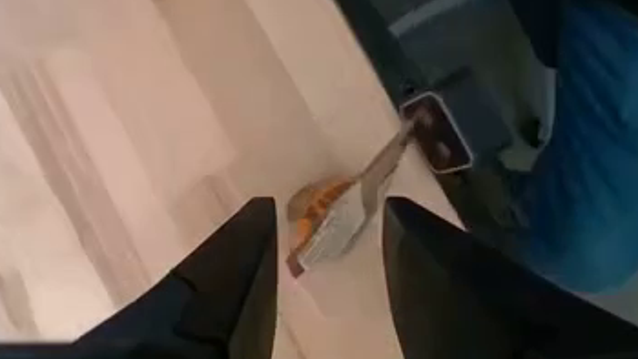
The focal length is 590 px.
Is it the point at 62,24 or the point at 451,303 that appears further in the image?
the point at 62,24

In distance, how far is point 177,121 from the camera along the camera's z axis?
316mm

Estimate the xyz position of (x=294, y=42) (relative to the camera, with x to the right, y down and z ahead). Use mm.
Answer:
(-15, -78, 334)

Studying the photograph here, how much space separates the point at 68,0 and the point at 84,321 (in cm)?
17.2

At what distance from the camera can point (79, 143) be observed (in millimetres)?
304

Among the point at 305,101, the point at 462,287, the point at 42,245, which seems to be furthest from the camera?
the point at 305,101

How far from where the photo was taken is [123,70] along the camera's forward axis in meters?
0.312

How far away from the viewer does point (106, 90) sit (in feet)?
1.015

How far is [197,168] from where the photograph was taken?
12.44 inches

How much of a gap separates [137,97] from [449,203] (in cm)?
18.4

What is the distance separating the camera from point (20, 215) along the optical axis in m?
0.295

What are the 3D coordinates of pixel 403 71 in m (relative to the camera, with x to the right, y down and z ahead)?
(0.049, -0.063, 0.347)

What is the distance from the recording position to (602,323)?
6.6 cm

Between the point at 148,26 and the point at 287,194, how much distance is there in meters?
0.121

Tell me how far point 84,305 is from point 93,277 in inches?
0.56

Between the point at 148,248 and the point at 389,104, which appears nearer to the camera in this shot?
the point at 148,248

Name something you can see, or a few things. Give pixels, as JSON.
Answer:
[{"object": "packet", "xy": [327, 219]}]

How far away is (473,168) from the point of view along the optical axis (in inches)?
12.30
